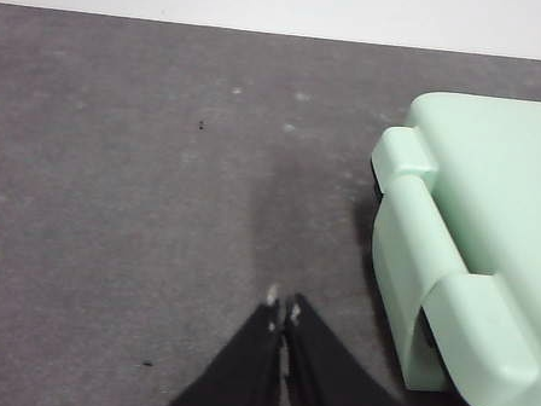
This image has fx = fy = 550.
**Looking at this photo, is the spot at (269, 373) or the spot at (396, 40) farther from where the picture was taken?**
spot at (396, 40)

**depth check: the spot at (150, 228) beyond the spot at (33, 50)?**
nope

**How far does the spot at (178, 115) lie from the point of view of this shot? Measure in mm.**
466

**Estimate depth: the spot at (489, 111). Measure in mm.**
321

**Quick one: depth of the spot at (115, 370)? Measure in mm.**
251

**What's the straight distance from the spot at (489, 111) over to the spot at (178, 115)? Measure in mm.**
254

